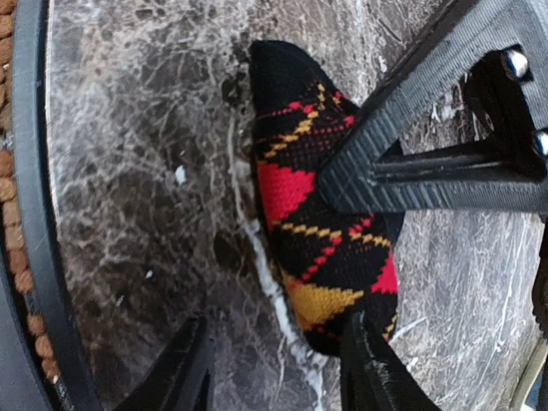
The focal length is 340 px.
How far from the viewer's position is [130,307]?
0.337 feet

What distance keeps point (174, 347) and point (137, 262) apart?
0.163 ft

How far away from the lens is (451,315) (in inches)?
8.23

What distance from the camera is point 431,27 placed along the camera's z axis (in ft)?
0.263

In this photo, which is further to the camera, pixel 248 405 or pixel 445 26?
pixel 248 405

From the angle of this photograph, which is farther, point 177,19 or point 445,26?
point 177,19

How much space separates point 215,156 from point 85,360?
0.084 meters

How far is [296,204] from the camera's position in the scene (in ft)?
0.325

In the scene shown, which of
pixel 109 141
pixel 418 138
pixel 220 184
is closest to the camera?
pixel 109 141

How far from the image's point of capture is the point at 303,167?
97 mm

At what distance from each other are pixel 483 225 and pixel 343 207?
0.581 feet

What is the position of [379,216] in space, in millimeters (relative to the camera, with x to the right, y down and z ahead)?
(33, 4, 104)

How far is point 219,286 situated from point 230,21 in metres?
0.094

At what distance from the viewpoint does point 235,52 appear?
0.360ft

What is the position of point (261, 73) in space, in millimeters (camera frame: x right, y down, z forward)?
(-4, -42, 103)

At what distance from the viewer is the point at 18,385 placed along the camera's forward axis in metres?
0.083

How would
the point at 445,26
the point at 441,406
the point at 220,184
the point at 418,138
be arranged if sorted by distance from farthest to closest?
the point at 441,406 > the point at 418,138 > the point at 220,184 > the point at 445,26

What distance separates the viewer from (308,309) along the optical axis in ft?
0.350

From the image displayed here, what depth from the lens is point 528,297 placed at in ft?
1.037

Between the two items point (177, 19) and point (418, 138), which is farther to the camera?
point (418, 138)

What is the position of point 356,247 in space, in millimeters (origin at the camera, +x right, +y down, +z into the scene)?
(25, 13, 100)

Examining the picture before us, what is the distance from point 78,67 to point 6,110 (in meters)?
0.026

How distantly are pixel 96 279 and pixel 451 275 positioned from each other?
7.94 inches
